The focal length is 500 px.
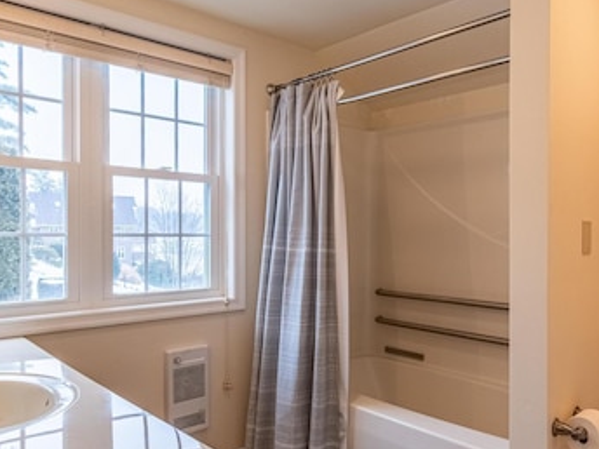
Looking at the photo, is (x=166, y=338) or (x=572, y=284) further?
(x=166, y=338)

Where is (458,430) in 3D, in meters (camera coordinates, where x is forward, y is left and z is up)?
(1.84, -0.62, -0.80)

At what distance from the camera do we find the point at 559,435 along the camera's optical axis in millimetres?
1434

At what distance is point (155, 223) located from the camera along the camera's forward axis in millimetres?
2520

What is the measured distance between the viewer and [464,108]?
2.76 metres

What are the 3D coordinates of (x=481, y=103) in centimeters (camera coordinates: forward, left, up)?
(266, -99, 65)

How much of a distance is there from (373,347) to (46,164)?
6.74ft

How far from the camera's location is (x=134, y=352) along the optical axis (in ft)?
7.68

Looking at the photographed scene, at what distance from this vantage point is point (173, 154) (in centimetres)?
259

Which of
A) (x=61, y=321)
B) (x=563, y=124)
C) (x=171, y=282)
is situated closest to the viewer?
(x=563, y=124)

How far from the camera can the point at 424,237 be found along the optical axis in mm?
2964

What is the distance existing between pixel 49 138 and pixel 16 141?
4.7 inches

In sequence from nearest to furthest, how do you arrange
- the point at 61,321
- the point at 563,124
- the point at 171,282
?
the point at 563,124 < the point at 61,321 < the point at 171,282

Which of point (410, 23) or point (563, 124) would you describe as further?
point (410, 23)

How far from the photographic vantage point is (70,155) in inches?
90.4

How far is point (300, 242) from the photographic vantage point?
2401mm

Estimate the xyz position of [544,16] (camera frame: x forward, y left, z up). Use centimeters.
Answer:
(146, -73, 62)

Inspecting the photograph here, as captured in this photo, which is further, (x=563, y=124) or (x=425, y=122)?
(x=425, y=122)

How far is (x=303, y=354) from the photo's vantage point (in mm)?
2314

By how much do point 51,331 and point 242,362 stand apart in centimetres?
91

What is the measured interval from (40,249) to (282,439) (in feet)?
4.36

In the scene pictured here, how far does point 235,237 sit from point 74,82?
0.98 m

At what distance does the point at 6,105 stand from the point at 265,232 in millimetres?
1183
